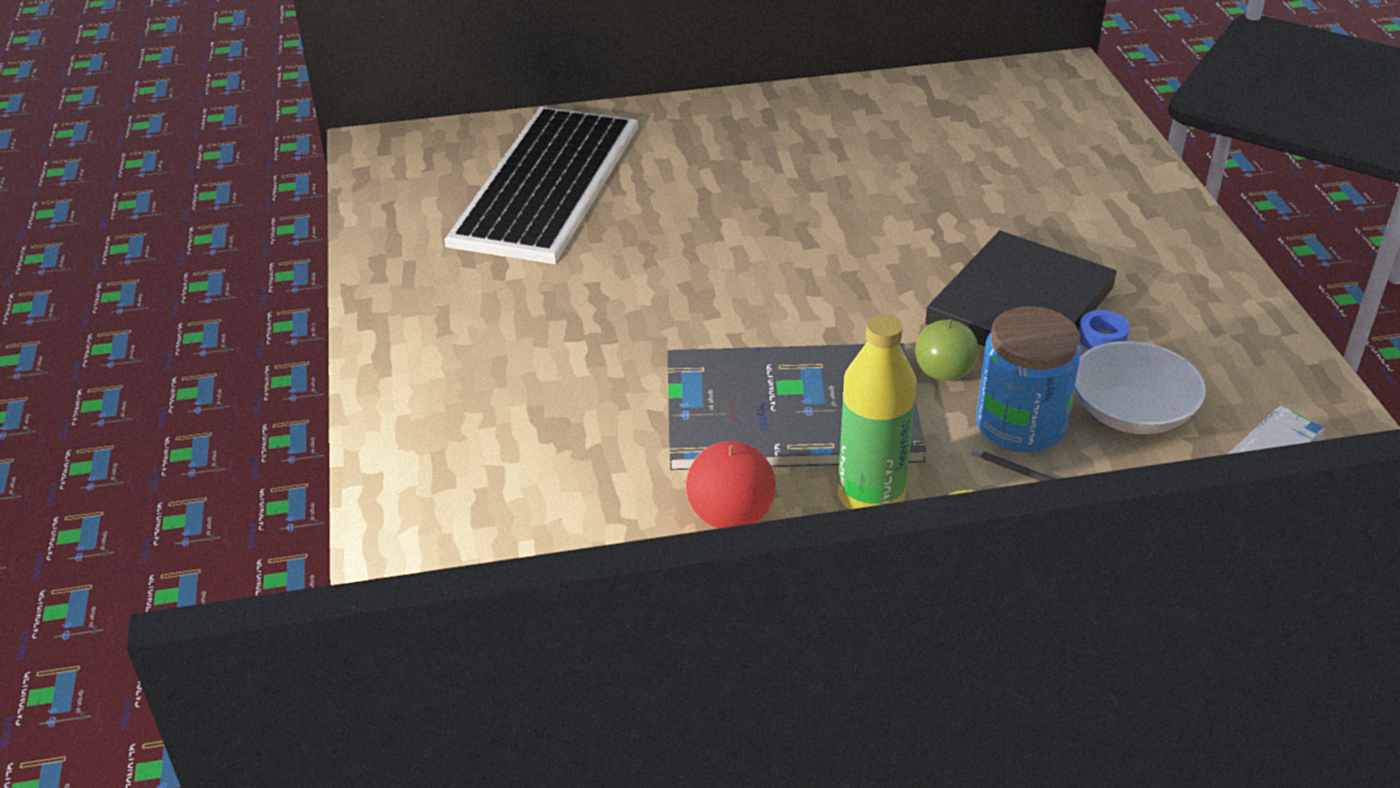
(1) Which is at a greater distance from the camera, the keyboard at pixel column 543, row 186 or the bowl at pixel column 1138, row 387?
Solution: The keyboard.
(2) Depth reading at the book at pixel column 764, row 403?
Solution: 1.48 m.
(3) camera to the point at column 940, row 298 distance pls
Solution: 1.59 m.
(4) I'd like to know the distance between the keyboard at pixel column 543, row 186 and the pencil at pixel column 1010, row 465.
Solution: 0.66 m.
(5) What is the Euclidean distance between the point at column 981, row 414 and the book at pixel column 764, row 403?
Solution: 0.21 m.
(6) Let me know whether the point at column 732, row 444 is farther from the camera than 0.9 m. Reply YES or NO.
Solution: YES.
